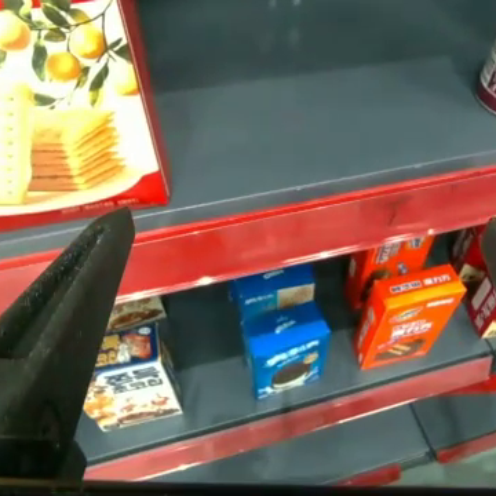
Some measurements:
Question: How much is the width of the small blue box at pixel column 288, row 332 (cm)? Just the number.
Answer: 9.8

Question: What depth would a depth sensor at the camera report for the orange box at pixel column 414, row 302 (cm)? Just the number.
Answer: 52.1

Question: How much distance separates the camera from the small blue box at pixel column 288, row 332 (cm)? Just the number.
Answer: 53.1

